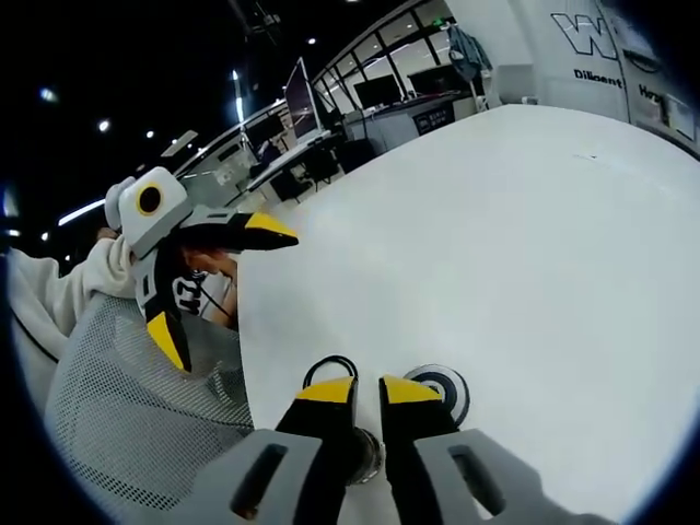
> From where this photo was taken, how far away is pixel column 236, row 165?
about 4077 mm
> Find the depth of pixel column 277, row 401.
about 163 mm
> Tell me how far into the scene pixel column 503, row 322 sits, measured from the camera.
about 137 mm
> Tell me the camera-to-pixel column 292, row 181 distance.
about 3184 mm
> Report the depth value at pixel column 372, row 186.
about 417 mm
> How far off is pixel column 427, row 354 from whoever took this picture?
about 147 mm
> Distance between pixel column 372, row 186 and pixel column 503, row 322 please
about 348 mm
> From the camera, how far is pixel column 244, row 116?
about 3621 mm
